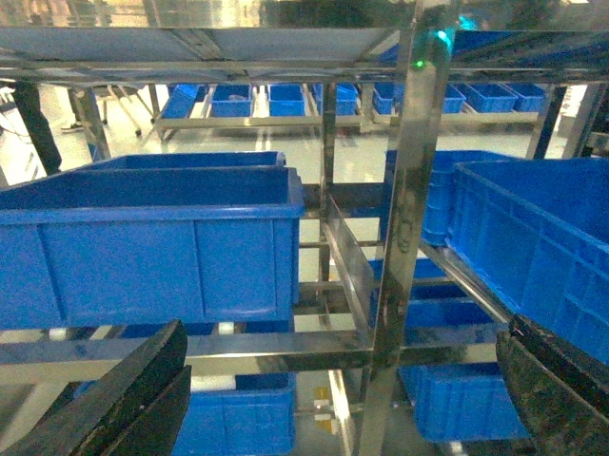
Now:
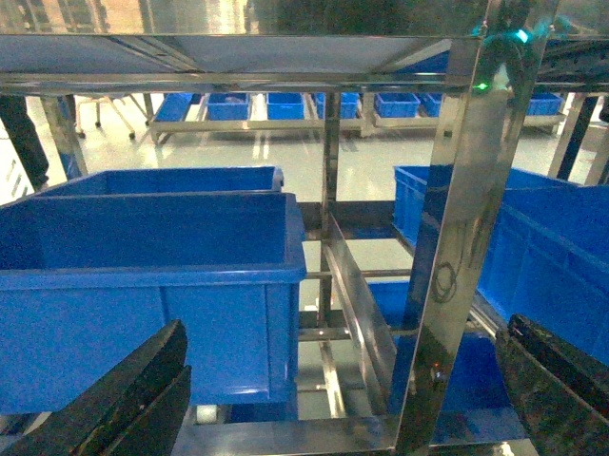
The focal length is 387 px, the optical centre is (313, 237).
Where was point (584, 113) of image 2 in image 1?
[555, 102]
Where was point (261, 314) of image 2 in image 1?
[269, 245]
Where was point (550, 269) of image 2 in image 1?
[500, 217]
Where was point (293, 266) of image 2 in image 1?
[294, 205]
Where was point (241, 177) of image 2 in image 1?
[247, 159]
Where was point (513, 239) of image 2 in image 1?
[475, 199]
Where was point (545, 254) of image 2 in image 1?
[497, 205]
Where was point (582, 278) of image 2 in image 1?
[520, 219]
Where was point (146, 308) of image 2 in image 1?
[180, 239]
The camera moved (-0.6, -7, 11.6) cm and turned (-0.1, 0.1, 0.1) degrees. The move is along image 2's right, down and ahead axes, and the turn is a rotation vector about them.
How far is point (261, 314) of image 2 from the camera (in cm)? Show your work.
Same point in image 1: (269, 245)
Lens distortion: small
Corrected for the turn = (269, 245) rotated by (0.1, -0.1, -0.1) degrees = (268, 244)
Shift in y = 244 - 314 = -70 px
Pixels from centre = 244 - 237 = 7 px
Depth = (focal length × move down - pixels from centre × move ahead) / shift = (387 × (-7) - 7 × 11.6) / (-70) = (-2709 - 81.2) / (-70) = -2790.2 / (-70) = 39.9 cm
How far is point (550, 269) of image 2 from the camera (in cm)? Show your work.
Same point in image 1: (500, 217)
Lens distortion: small
Corrected for the turn = (500, 217) rotated by (0.1, -0.1, -0.1) degrees = (499, 216)
Shift in y = 216 - 269 = -53 px
Pixels from centre = 216 - 237 = -21 px
Depth = (focal length × move down - pixels from centre × move ahead) / shift = (387 × (-7) - (-21) × 11.6) / (-53) = (-2709 - (-243.6)) / (-53) = -2465.4 / (-53) = 46.5 cm
